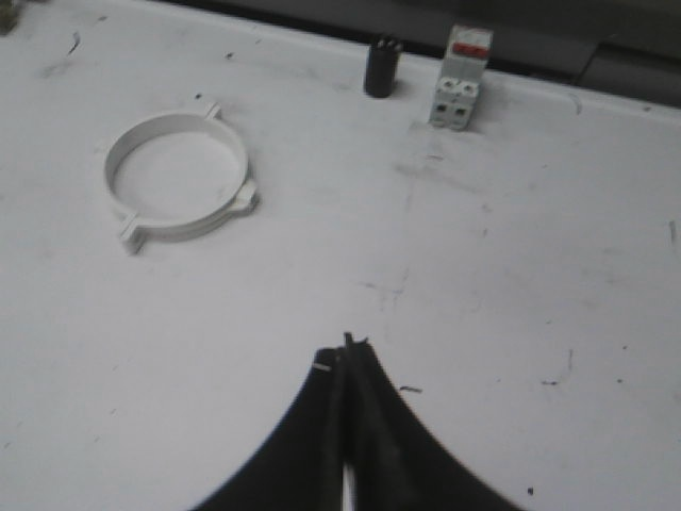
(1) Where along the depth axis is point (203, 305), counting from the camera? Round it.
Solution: Depth: 39 centimeters.
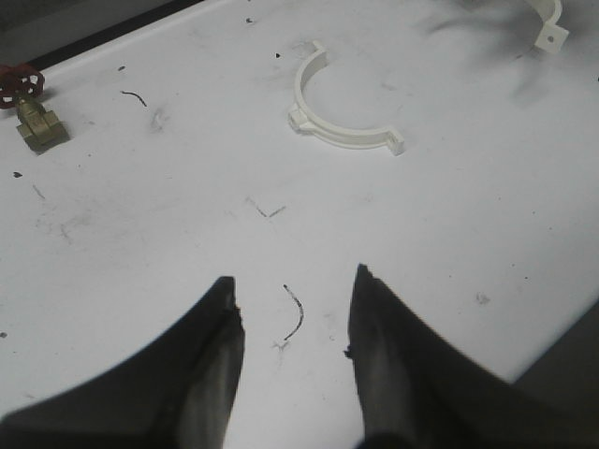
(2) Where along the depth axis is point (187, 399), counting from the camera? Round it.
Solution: Depth: 7 centimeters.
